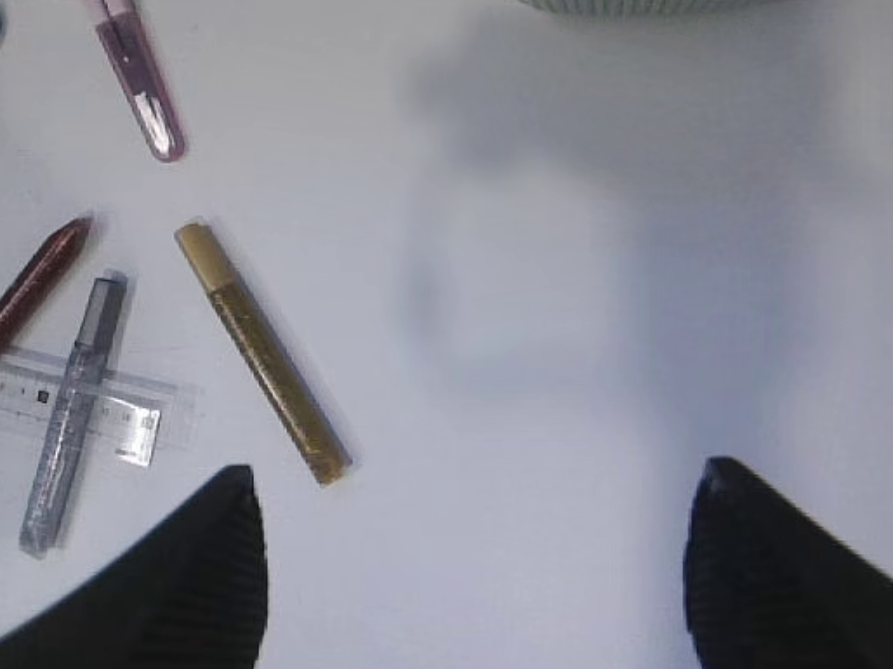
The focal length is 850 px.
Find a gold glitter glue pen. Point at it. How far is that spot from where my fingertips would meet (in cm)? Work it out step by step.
Where the fingertips would meet: at (470, 486), depth ≈ 12.1 cm
Gold glitter glue pen: at (277, 374), depth ≈ 37.3 cm
Forward = object depth - fingertip depth = 37.3 - 12.1 = 25.2 cm
Right of the fingertips ≈ -8.7 cm
Down from the fingertips ≈ 0.4 cm
Total distance = √(forward² + right² + down²) = √(25.2² + (-8.7)² + 0.4²) = 26.7 cm
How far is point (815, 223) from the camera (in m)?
0.352
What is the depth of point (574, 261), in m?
0.366
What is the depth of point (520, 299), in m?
0.369
